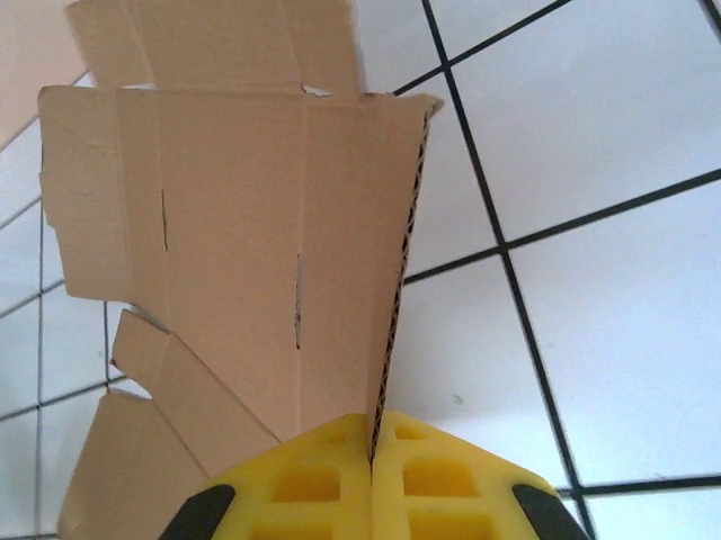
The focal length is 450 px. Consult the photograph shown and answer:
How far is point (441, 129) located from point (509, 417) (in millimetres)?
138

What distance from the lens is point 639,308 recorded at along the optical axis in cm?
16.5

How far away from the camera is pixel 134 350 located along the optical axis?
30.6 centimetres

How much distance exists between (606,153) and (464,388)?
0.114m

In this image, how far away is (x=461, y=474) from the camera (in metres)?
0.069

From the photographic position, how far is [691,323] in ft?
0.514

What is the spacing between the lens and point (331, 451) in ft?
0.241

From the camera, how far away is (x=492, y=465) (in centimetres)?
6.8

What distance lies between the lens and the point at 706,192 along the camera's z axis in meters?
0.160

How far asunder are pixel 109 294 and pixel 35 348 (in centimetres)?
14.5

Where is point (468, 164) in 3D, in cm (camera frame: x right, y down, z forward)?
(5.1, -5.2, 20.9)

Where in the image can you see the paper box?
(225, 249)

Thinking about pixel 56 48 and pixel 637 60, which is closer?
pixel 637 60

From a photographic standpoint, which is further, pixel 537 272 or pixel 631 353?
pixel 537 272

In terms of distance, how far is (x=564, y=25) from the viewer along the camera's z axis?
0.196 m

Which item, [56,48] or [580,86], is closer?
[580,86]

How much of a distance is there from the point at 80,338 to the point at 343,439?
356 millimetres

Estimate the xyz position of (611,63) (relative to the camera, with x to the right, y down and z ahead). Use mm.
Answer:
(105, -88, 184)
